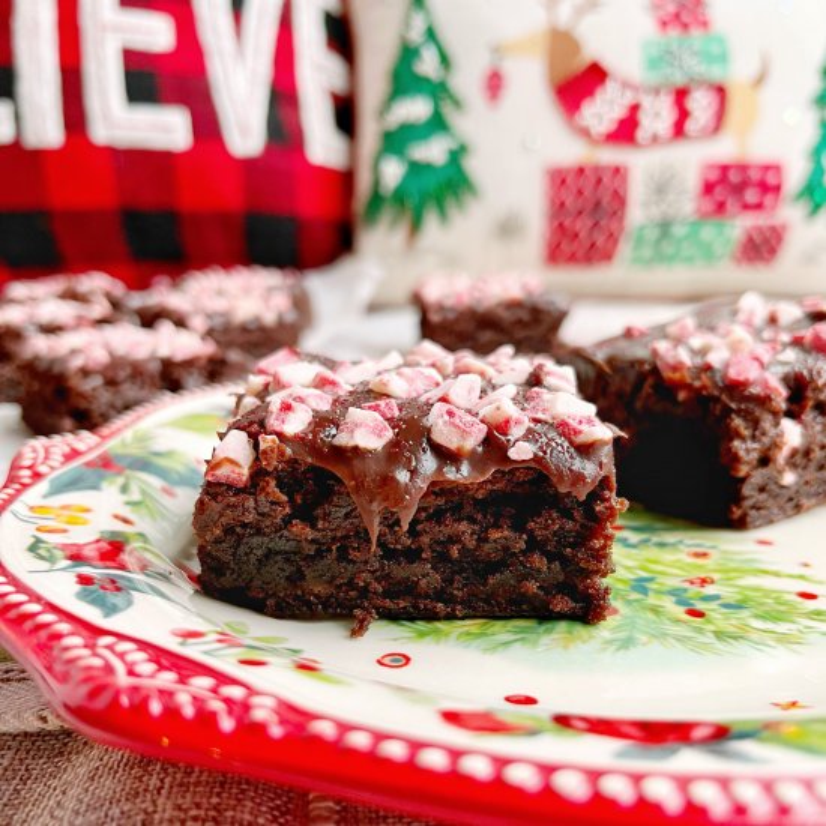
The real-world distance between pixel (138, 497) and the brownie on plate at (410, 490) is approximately 4.9 cm.
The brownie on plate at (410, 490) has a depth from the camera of 17.4 cm.
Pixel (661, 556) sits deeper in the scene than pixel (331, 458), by 2.9 cm.
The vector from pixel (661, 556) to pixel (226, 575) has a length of 6.3 cm.
